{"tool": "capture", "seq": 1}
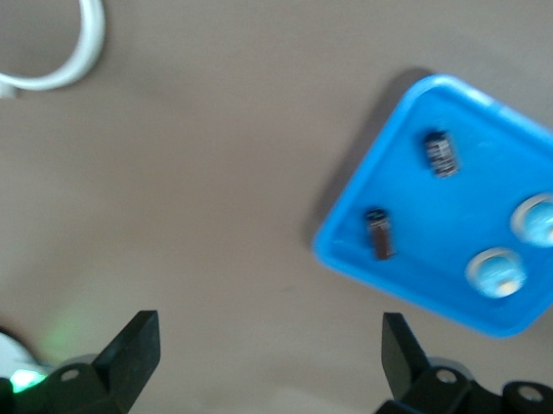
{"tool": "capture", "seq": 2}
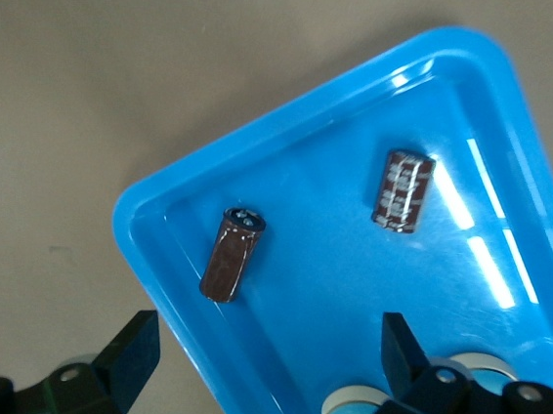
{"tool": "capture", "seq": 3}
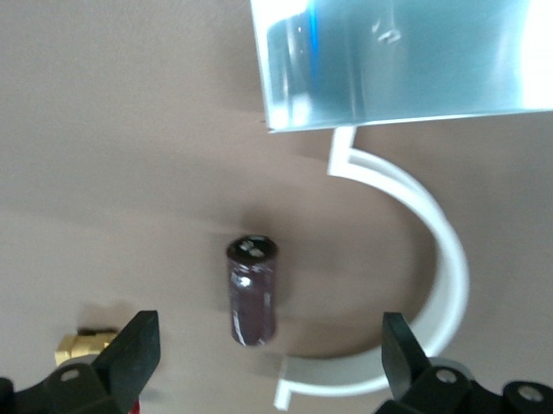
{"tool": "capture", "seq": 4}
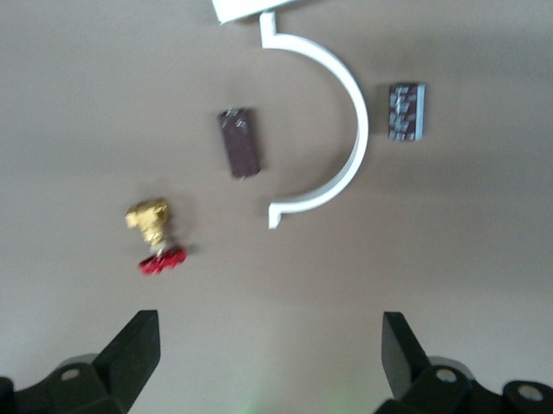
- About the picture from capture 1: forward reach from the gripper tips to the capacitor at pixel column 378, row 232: 0.297 metres.
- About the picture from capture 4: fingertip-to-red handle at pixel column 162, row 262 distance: 0.271 metres.
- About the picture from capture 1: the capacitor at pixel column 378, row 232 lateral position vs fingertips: Right by 0.112 metres.
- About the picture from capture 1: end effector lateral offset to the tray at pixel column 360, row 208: Right by 0.093 metres.
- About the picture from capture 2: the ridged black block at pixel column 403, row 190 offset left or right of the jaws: Right by 0.073 metres.
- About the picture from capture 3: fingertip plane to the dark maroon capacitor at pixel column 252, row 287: 0.051 metres.
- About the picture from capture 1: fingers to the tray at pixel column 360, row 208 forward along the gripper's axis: 0.317 metres.
